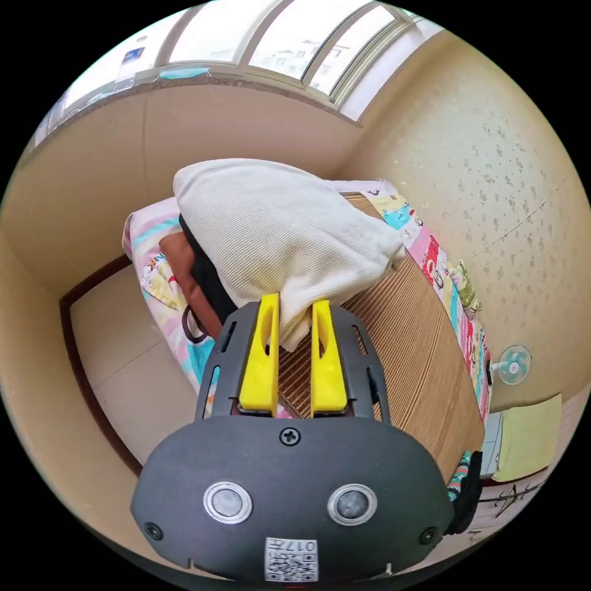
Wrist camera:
Looking at this photo, would you say the bamboo mat at 400,344 is nearer to the camera than the point at 404,184?
Answer:
Yes
the point at 378,338 further than 80cm from cam
Answer:
No
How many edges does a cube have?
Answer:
12 edges
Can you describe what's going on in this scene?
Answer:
A dark gripper with yellow fingers is holding a piece of off-white fabric above a bed covered with a brown slatted mat. The bed has colourful patterned bedding and sits in a room with beige walls and a row of windows. A small fan and a pale yellow cloth can be seen off to the right.
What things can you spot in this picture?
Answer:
I can see a gripper with yellow fingers, off-white fabric, a bed with a brown slatted mat, colourful bedding, windows, and a small fan.
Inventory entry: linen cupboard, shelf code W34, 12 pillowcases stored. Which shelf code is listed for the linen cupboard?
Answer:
W34
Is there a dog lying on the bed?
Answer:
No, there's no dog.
